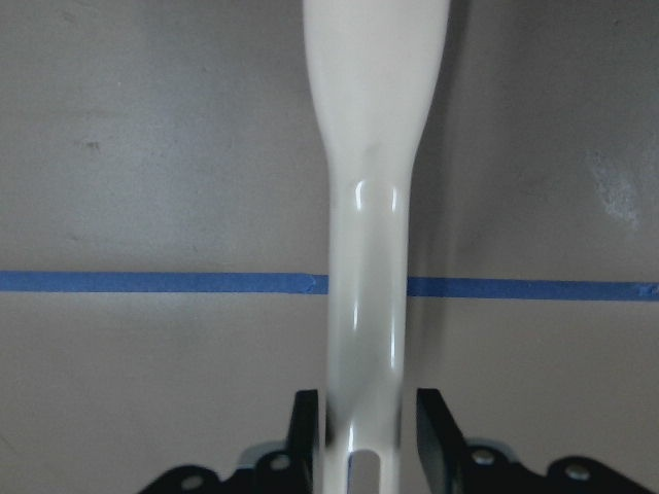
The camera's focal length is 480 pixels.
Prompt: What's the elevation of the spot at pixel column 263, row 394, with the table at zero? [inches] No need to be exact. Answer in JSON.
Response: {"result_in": 0}

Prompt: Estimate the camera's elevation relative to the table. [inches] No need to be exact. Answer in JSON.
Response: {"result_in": 7}

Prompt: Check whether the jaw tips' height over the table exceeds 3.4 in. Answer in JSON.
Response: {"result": false}

